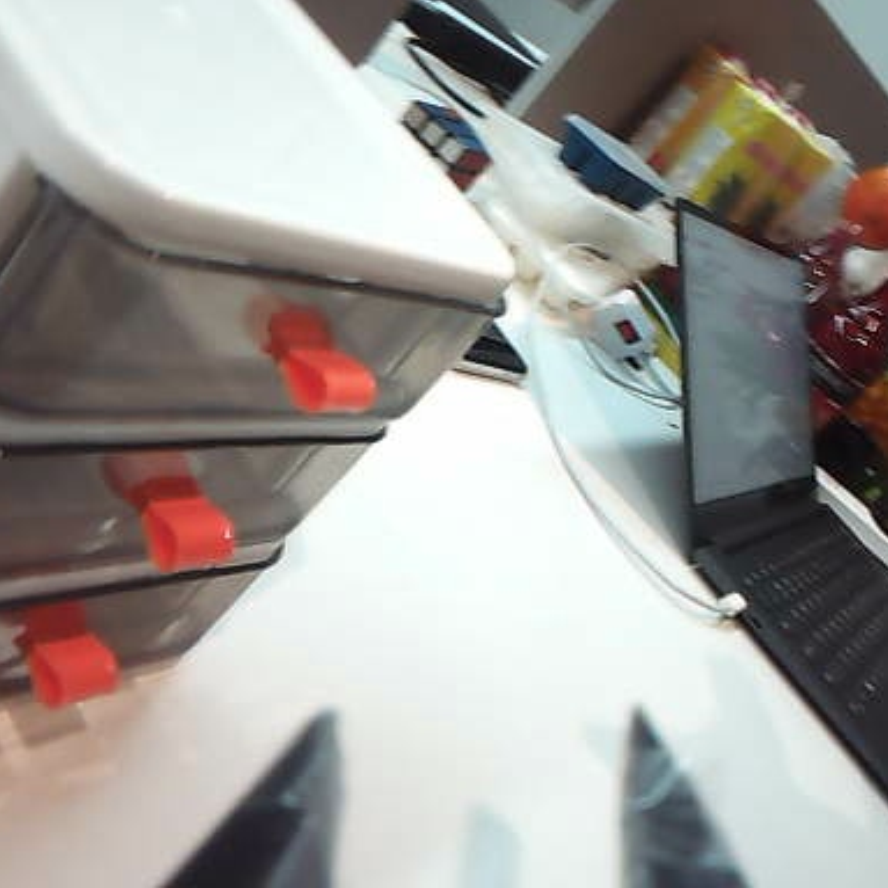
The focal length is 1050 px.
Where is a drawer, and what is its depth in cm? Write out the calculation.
Position in the image: (66, 650)
Edges: (46, 601), (60, 705)
Apparent size = sqrt((60 - 46)^2 + (705 - 601)^2) = 105 px
Real size ≈ 2.4 cm
Depth = focal length * real size / apparent size = 1050 * 2.4 / 105 = 24.0 cm
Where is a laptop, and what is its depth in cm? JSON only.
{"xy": [833, 620], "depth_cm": 68.1}
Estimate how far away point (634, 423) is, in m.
0.75
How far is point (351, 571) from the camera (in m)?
0.40
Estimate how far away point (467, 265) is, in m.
0.24
